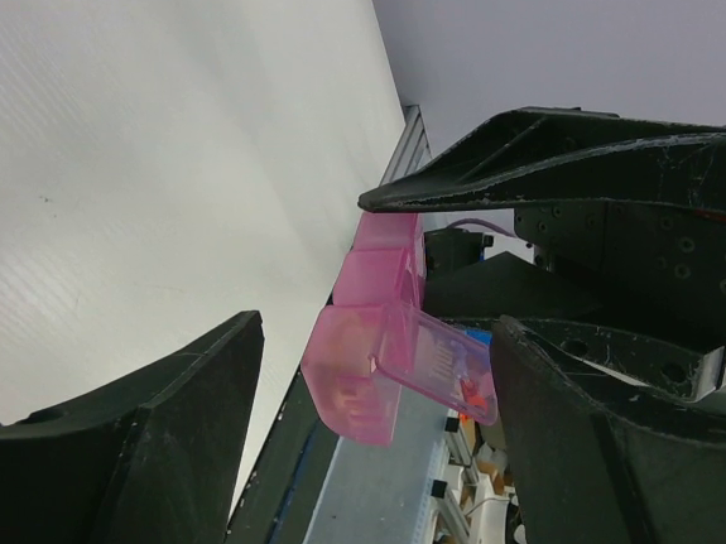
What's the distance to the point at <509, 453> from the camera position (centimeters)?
12.5
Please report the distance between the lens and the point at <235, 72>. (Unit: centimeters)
38.7
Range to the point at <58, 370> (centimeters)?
26.3
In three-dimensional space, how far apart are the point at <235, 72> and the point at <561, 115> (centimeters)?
28.6
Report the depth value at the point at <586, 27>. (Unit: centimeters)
62.1
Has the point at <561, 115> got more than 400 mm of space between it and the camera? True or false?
false
